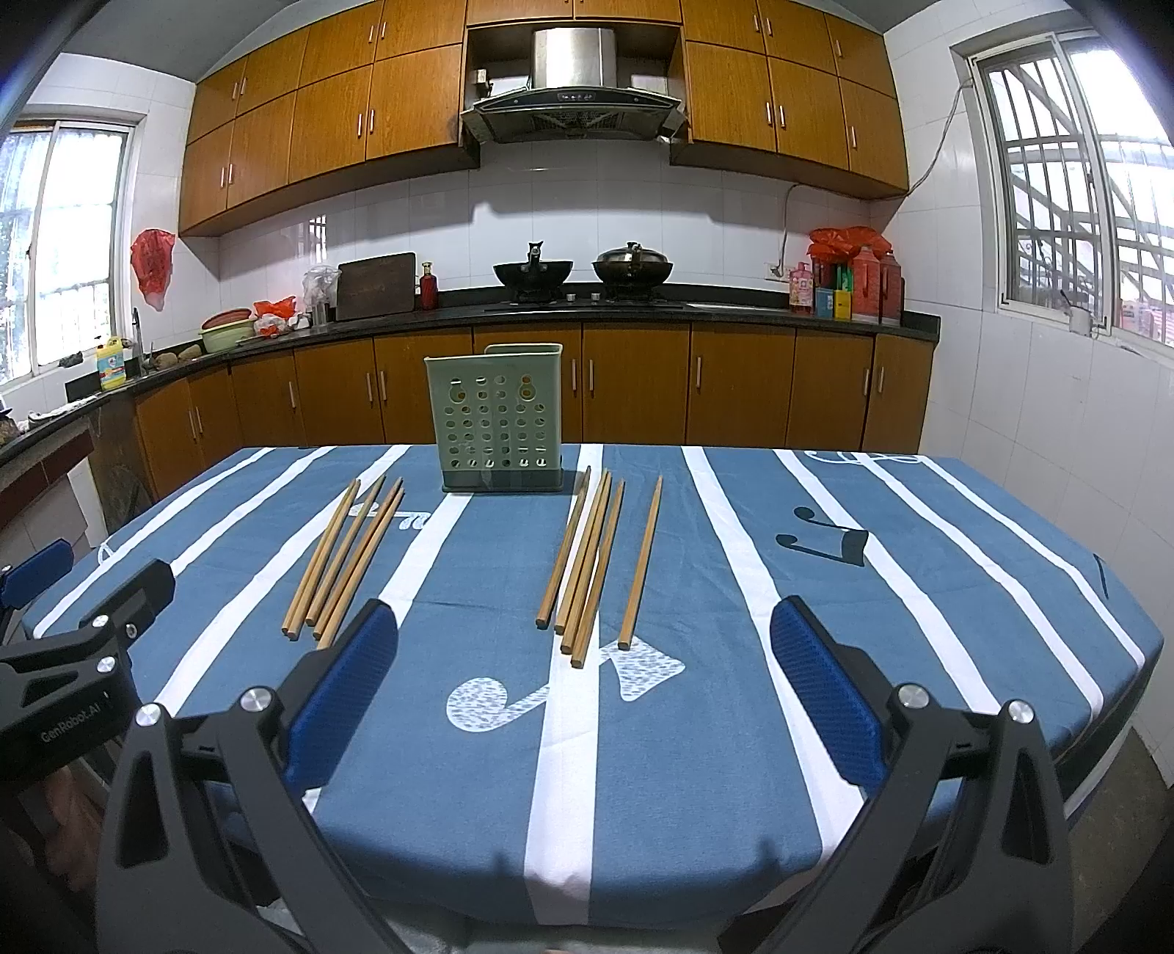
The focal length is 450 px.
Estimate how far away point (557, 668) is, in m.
0.24
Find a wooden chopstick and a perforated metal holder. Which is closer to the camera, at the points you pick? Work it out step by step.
Wooden chopstick: at (646, 548), depth ≈ 35.7 cm
Perforated metal holder: at (495, 402), depth ≈ 42.3 cm
Depths: 35.7 < 42.3
Answer: wooden chopstick
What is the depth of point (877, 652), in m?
0.23
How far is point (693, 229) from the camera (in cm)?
182.4
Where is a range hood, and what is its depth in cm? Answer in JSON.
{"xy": [572, 97], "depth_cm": 122.7}
